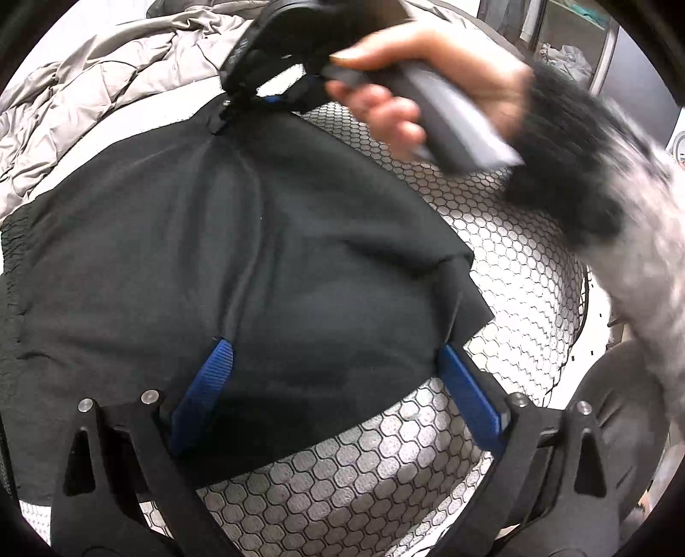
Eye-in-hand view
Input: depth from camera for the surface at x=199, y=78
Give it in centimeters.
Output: 39.5 cm.
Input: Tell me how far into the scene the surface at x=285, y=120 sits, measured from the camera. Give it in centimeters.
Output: 17.7 cm.
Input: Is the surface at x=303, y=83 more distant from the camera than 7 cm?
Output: Yep.
